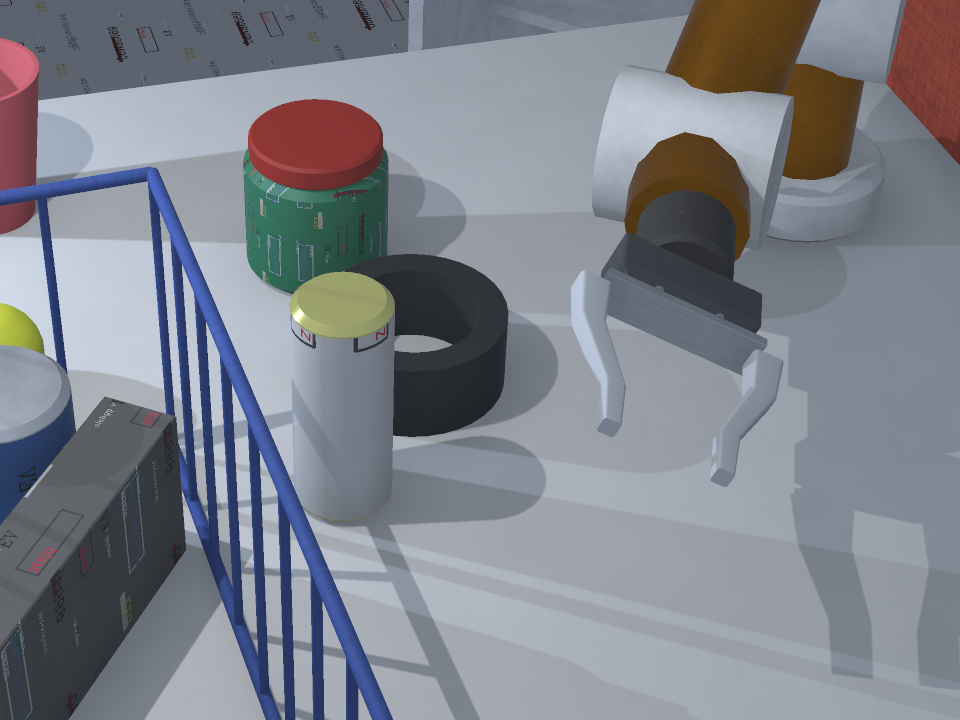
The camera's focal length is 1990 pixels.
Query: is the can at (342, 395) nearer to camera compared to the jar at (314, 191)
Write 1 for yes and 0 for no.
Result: 1
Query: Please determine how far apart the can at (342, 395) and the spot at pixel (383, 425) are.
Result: Approximately 3.8 cm.
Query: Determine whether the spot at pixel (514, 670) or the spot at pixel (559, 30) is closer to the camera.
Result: The spot at pixel (514, 670).
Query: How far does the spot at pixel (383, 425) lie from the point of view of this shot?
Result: Approximately 103.3 cm.
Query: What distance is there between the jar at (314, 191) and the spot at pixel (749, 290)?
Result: Approximately 28.8 cm.
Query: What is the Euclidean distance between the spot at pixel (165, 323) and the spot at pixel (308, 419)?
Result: Approximately 9.4 cm.
